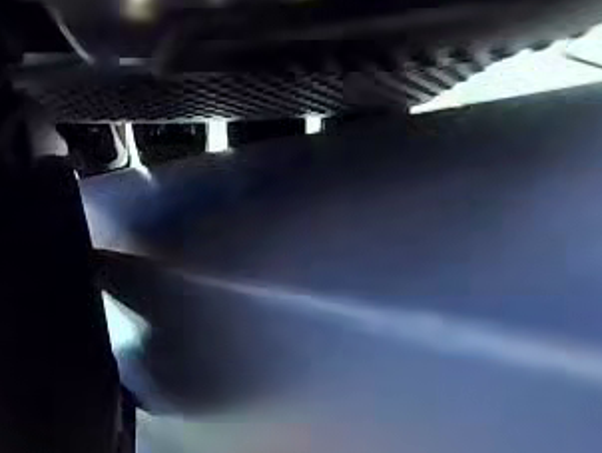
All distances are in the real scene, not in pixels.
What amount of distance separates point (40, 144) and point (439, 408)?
0.05 metres

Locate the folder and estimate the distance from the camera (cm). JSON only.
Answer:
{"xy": [501, 422], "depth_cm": 5.6}

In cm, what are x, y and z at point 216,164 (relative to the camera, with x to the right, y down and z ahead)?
(-1.4, -1.0, 9.8)

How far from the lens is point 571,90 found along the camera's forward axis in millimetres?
85

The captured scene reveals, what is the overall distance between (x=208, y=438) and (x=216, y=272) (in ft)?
0.10

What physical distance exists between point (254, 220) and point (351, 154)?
1.8 centimetres

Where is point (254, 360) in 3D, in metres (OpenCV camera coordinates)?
(-0.006, 0.016, 0.073)

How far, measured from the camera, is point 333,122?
95mm

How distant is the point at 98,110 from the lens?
7.1 centimetres

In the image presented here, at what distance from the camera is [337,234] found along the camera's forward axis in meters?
0.07

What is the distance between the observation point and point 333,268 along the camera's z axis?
66 mm

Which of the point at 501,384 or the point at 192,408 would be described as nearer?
the point at 501,384

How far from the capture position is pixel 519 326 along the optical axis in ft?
0.17

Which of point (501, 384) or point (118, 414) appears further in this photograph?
point (118, 414)

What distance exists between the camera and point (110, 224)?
90 mm

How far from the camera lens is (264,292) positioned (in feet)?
0.22
